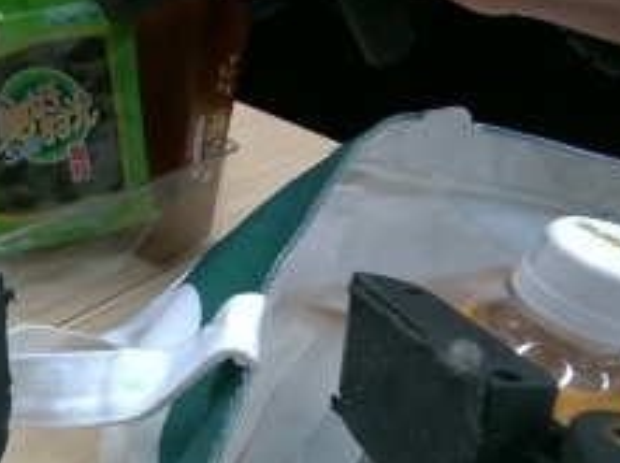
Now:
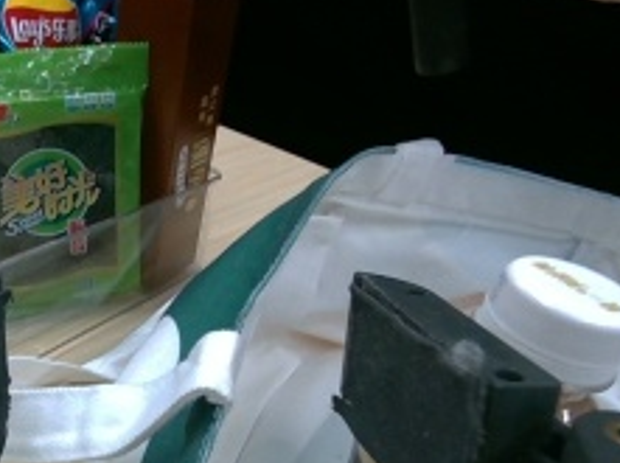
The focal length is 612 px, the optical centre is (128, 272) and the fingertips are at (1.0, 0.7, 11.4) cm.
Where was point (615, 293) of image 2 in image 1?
out of view
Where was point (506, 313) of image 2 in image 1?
[548, 273]
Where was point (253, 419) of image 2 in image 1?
[270, 391]
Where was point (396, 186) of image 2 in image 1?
[421, 155]
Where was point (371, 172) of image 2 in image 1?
[396, 140]
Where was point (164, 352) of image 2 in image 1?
[185, 318]
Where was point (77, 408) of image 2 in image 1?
[98, 371]
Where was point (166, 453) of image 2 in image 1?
[190, 416]
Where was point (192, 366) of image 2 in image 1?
[217, 328]
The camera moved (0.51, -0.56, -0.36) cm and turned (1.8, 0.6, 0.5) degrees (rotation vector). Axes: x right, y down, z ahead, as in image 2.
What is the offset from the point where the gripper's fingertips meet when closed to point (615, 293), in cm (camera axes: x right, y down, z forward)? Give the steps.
In image 1: out of view, so can't triangulate
Depth by eye ≈ 14.1 cm
Right of the camera ≈ 11.4 cm
Down from the camera ≈ 0.5 cm
Offset = (right, down, depth) − fingertips = (11.4, 0.5, 14.1) − (1.0, 0.7, 11.4) = (10.4, -0.2, 2.7) cm
Between the fingers? no
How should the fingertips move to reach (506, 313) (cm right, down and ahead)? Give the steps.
In image 1: (548, 273)
Lens distortion: small
With the camera's turn undone = (548, 273) rotated by (-1.8, -0.6, -0.5) degrees = (539, 289)
Parallax in x = 539 − 506 = 33 px
Pixels from centre = 539 − 128 = 411 px
Depth = (focal length × move right − pixels from centre × move ahead) ÷ parallax = (612 × 0.51 − 411 × (-0.36)) ÷ 33 = (312.12 − (-147.96)) ÷ 33 = 460.08 ÷ 33 = 13.9 cm
Right of the camera = (x − centre x) × depth ÷ focal length = (506 − 128) × 13.9 ÷ 612 = 8.6 cm
Down from the camera = (y − centre y) × depth ÷ focal length = (313 − 272) × 13.9 ÷ 612 = 0.9 cm
Offset = (right, down, depth) − fingertips = (8.6, 0.9, 13.9) − (1.0, 0.7, 11.4) = (7.6, 0.2, 2.5) cm
Between the fingers? no
